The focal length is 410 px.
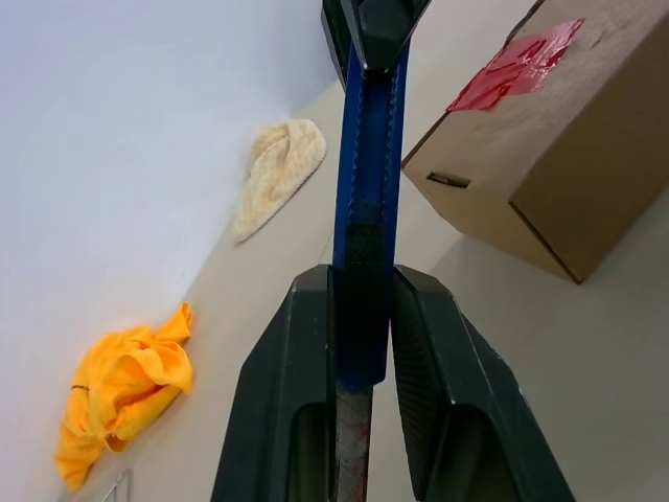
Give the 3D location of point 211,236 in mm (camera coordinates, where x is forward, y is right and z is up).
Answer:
(719, -214, 27)

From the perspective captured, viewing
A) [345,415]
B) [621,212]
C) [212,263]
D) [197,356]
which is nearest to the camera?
[345,415]

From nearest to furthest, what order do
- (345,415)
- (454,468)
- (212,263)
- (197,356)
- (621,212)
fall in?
(454,468), (345,415), (621,212), (197,356), (212,263)

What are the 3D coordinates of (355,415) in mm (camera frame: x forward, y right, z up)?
(93, 5, -37)

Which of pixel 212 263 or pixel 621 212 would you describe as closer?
pixel 621 212

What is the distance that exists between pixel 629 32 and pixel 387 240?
14.0 centimetres

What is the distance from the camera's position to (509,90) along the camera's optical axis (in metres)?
0.191

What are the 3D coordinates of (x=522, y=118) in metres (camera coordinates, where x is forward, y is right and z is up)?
(0.171, 0.078, 0.056)

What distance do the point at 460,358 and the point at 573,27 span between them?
0.191m

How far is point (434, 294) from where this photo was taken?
80 millimetres

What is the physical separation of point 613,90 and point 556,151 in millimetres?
30

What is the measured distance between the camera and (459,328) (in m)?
0.069

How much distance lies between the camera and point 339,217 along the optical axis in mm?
93

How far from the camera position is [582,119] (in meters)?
0.146

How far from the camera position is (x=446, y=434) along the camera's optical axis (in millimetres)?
61

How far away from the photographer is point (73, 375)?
0.572 m

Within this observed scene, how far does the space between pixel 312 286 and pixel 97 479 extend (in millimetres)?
591

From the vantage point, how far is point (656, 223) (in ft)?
0.552

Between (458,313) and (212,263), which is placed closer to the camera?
(458,313)

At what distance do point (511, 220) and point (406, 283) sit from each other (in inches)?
3.87

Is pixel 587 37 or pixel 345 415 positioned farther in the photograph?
pixel 587 37

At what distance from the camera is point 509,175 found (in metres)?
0.155

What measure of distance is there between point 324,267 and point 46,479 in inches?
25.16
